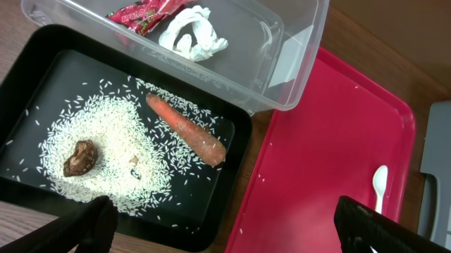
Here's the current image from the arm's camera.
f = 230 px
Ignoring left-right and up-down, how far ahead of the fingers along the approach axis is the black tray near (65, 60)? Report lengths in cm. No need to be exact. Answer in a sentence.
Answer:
To be level with the black tray near (65, 60), the gripper must still advance 22 cm.
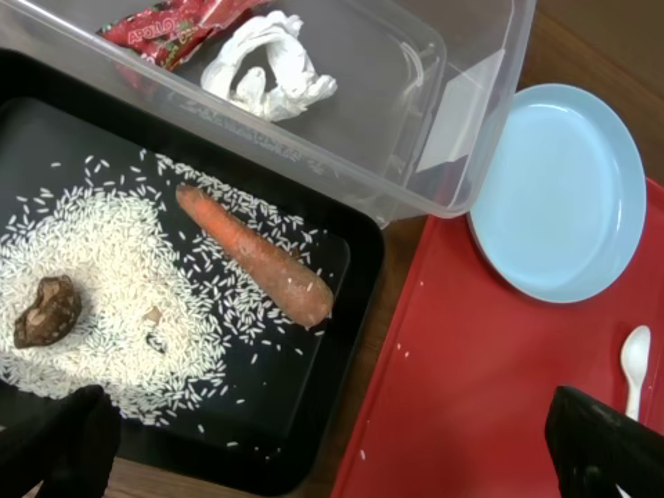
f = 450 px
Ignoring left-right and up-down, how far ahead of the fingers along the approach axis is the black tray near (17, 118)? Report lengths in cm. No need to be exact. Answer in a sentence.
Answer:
To be level with the black tray near (17, 118), the gripper must still advance 22 cm.
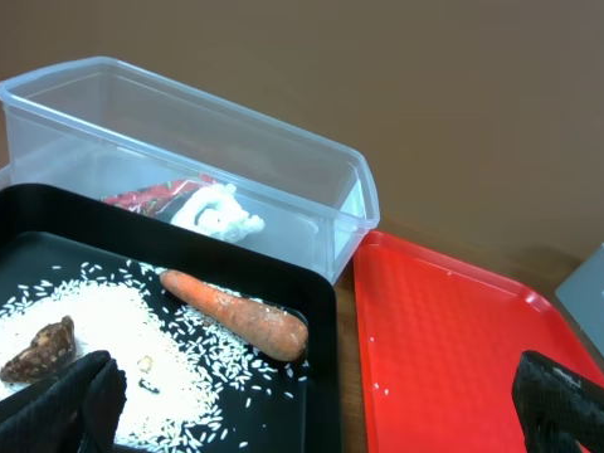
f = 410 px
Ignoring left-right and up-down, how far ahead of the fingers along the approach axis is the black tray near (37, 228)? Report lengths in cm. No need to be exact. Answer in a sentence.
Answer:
To be level with the black tray near (37, 228), the gripper must still advance 23 cm.
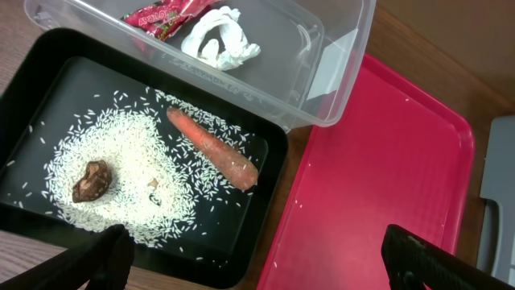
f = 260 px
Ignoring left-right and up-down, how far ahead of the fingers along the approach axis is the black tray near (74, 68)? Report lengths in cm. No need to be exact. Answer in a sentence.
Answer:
To be level with the black tray near (74, 68), the gripper must still advance 22 cm.
